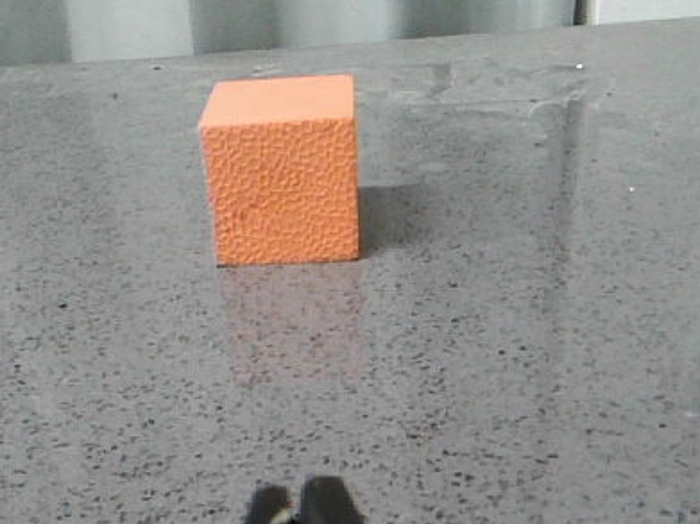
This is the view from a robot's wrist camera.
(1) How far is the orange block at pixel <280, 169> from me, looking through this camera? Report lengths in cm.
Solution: Maybe 33.9 centimetres.
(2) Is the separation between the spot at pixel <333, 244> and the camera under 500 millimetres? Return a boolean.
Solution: True
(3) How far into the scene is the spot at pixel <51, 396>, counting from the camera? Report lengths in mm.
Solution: The camera is 275 millimetres from the spot at pixel <51, 396>.
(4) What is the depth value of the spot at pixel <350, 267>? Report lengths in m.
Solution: That's 0.352 metres.
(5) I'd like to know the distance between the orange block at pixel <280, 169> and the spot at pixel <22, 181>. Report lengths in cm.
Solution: 18.4 centimetres or so.
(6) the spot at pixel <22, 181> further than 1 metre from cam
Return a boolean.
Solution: False
